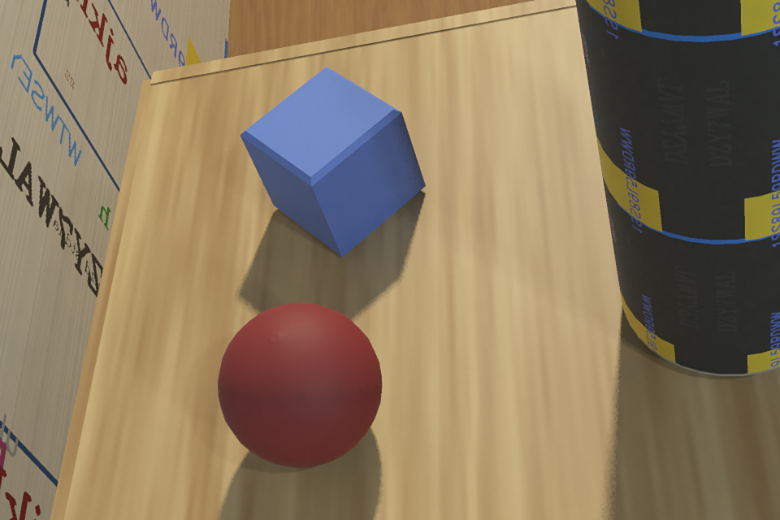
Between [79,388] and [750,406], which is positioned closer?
[750,406]

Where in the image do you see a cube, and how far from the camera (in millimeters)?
[335, 159], 314 millimeters

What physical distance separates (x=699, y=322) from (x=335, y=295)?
106 millimetres

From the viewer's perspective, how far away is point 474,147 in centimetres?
35.1

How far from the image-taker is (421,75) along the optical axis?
0.376 metres

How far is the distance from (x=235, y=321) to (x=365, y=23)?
2.372 ft

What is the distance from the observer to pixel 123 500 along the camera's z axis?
30.2 centimetres

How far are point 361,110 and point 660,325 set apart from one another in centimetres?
10.3

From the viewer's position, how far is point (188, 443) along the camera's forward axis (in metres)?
0.308

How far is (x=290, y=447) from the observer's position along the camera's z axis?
27.1 centimetres

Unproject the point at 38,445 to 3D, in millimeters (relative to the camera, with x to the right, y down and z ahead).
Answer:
(-164, 87, 550)

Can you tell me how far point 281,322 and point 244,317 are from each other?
58mm

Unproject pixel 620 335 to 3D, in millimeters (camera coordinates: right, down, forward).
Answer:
(58, 19, 297)

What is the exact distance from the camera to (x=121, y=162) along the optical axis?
72.9cm

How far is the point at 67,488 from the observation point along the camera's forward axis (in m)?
0.308

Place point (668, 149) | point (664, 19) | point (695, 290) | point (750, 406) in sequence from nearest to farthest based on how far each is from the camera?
point (664, 19) < point (668, 149) < point (695, 290) < point (750, 406)

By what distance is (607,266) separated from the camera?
1.021 ft
